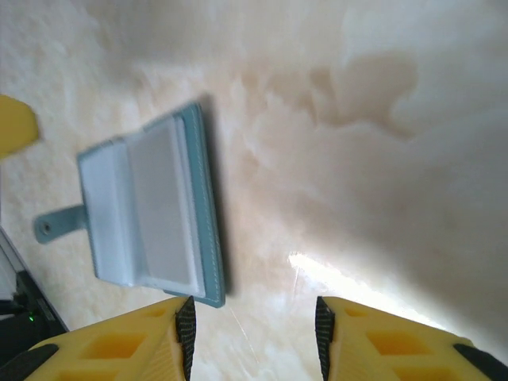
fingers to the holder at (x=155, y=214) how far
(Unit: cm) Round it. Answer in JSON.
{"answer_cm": 11}

